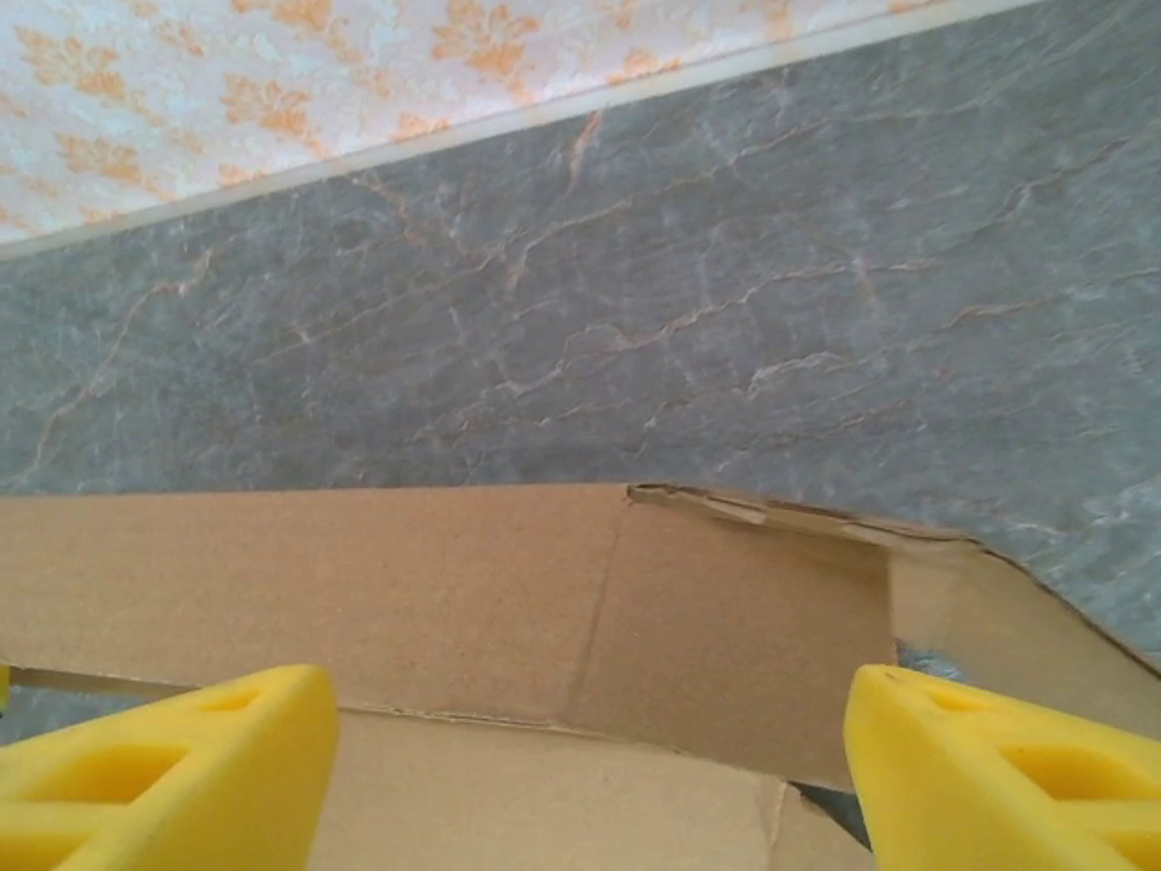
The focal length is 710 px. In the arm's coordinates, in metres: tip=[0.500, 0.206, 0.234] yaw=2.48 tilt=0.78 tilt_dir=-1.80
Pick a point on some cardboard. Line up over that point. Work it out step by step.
Cardboard: pixel (663, 639)
Where the gripper would land: (666, 673)
Offset right in the image ≈ -0.001 m
Offset up in the image ≈ 0.005 m
Image right, in the arm's axes = (cos(yaw), sin(yaw)) = (cos(2.48), sin(2.48)) = (-0.789, 0.614)
Image up, in the arm's axes = (-sin(yaw), cos(yaw)) = (-0.614, -0.789)
Move = offset right · image right + offset up · image up = -0.001 · (-0.789, 0.614) + 0.005 · (-0.614, -0.789) = (-0.002, -0.005) m
Target = tip + move = (0.500, 0.206) + (-0.002, -0.005) = (0.498, 0.201) m
Length of the move = √((-0.002)² + (-0.005)²) = 0.005 m
Lined up before moving (within 0.02 m)? 0.005 < 0.02, so yes
